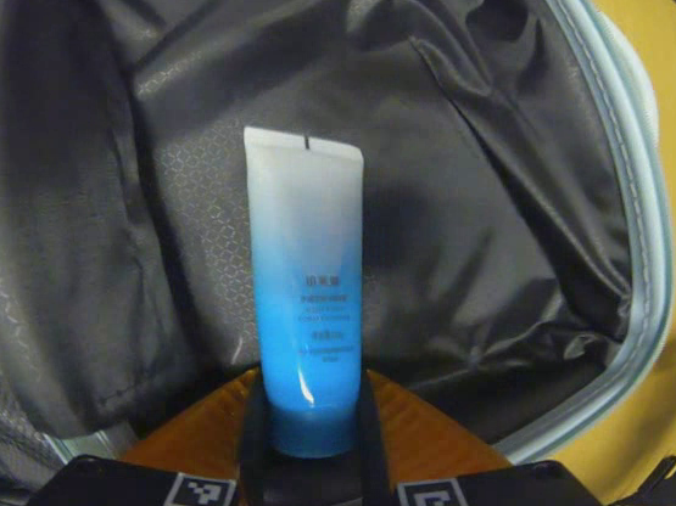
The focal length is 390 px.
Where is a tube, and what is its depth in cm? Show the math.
Location: (302, 169)
Endpoints: (253, 293), (361, 293)
Apparent span = 361 − 253 = 108 px
Actual span ≈ 3.4 cm
Depth = focal length × actual span / apparent span = 390 × 3.4 / 108 = 12.3 cm
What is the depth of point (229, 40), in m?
0.142
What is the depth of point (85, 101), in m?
0.105
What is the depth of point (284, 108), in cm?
15.0
